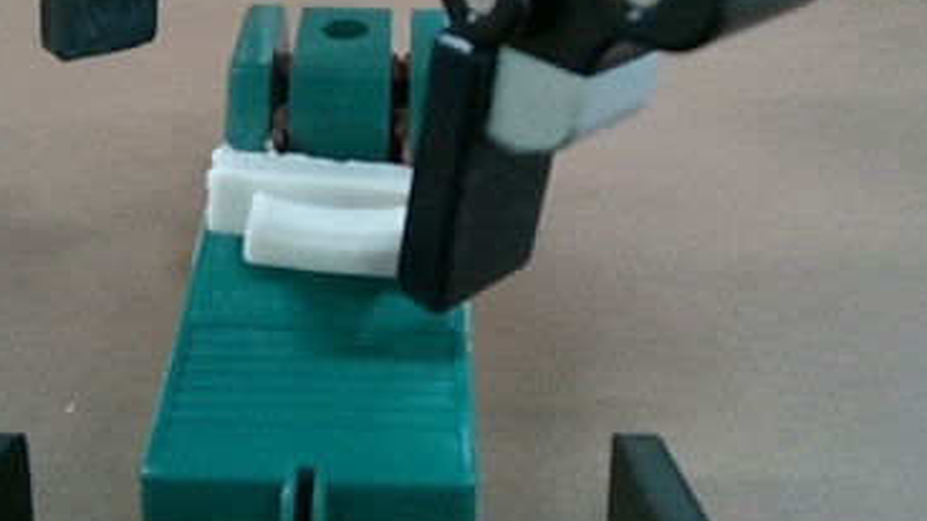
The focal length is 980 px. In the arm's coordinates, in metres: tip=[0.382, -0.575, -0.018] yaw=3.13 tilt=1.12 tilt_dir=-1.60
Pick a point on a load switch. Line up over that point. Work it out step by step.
Load switch: pixel (316, 416)
Spot straight below the gripper: (320, 490)
Error right in the image ≈ 0.001 m
Error up in the image ≈ -0.018 m (as if seen from straight overhead; perspective puts the point's pixel above the landing spot)
Image right, in the arm's axes = (cos(yaw), sin(yaw)) = (cos(3.13), sin(3.13)) = (-1.000, 0.012)
Image up, in the arm's axes = (-sin(yaw), cos(yaw)) = (-0.012, -1.000)
Move = error right · image right + error up · image up = 0.001 · (-1.000, 0.012) + (-0.018) · (-0.012, -1.000) = (-0.001, 0.018) m
New position = tip + move = (0.382, -0.575) + (-0.001, 0.018) = (0.381, -0.557) m
Length of the move = √((-0.001)² + 0.018²) = 0.018 m
Already lined up (within 0.02 m)? 0.018 < 0.02, so yes
